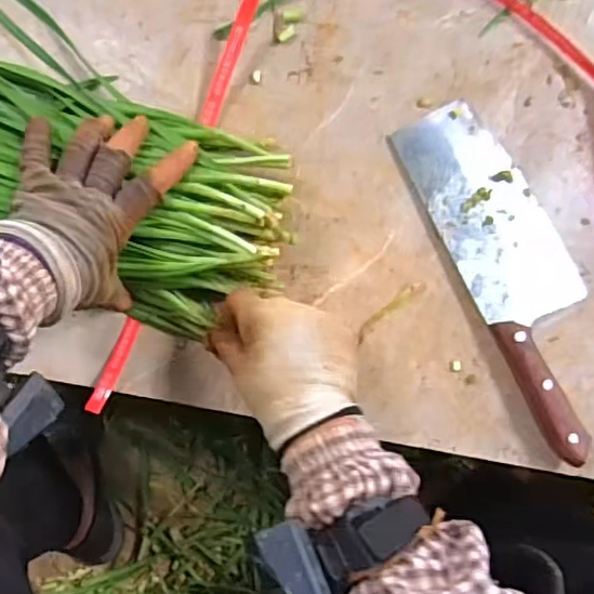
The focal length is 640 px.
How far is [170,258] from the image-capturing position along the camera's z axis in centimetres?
45.6

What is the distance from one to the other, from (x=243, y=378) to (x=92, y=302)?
0.11m

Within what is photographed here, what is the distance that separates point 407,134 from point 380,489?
0.954 ft

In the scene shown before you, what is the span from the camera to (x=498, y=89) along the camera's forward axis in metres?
0.55

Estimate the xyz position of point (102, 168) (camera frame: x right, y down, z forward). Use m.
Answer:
(-0.134, -0.084, 0.435)

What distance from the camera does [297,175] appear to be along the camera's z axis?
0.52 meters

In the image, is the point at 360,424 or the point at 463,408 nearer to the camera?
the point at 360,424

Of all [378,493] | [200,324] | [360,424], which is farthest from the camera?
[200,324]

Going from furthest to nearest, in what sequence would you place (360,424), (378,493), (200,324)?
(200,324)
(360,424)
(378,493)

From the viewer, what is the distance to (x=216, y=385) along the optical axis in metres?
0.48

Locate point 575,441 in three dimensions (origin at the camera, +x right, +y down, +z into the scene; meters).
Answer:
(0.200, 0.111, 0.497)

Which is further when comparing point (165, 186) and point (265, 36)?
point (265, 36)

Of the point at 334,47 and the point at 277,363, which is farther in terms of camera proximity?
the point at 334,47

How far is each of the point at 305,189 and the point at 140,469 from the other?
423 mm

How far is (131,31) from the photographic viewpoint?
1.702 ft

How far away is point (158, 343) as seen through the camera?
484mm

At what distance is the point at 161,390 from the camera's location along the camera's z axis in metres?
0.48

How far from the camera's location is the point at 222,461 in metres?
0.76

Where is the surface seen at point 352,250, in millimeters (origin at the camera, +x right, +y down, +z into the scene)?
(38, -32, 521)

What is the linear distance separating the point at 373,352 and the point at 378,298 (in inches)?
1.65

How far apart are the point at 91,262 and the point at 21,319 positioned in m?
0.08

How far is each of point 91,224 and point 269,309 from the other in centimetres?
12.7

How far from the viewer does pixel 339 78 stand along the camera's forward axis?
1.765 feet
